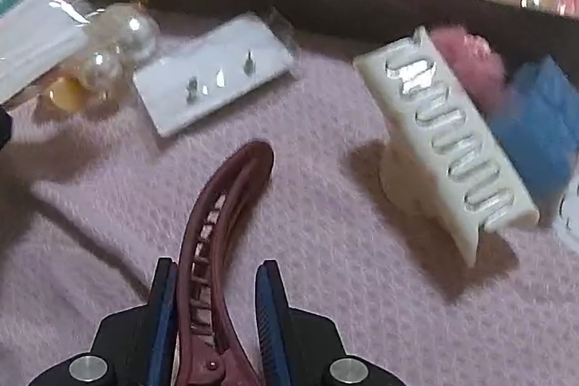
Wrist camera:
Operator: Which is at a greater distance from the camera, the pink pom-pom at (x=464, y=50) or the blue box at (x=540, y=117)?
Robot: The pink pom-pom is farther.
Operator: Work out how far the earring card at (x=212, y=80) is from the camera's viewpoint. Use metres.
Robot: Its depth is about 0.205 metres.
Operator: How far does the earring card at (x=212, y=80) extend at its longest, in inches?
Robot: Roughly 2.6 inches at its longest.
